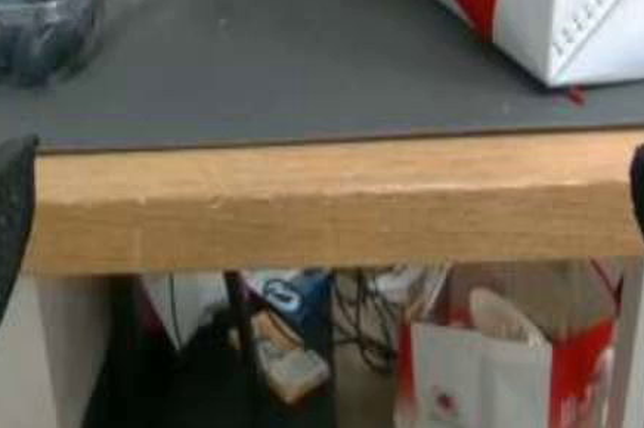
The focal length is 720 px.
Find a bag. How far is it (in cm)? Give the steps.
Pixel: (507, 344)
Edge pixels: (398, 399), (600, 425)
Span in the image = √((600 − 398)² + (425 − 399)²) = 204 px
Physical span ≈ 28.4 cm
Depth = focal length × physical span / span in the image = 720 × 28.4 / 204 = 100.2 cm
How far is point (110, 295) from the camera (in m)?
1.423
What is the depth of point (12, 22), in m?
0.319
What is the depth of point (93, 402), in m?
1.269
